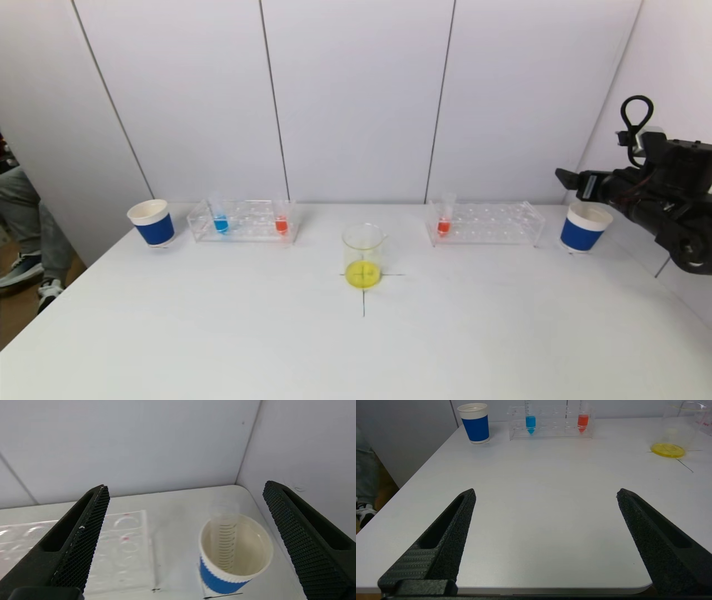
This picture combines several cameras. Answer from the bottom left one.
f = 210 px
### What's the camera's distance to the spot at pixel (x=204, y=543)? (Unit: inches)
Approx. 8.9 in

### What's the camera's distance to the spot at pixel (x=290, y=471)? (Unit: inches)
Approx. 10.8 in

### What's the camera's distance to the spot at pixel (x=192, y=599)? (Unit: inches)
Approx. 10.5 in

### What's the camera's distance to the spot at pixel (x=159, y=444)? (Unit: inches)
Approx. 13.1 in

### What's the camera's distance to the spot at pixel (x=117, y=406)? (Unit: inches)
Approx. 10.7 in

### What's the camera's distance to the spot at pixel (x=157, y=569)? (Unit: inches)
Approx. 11.4 in

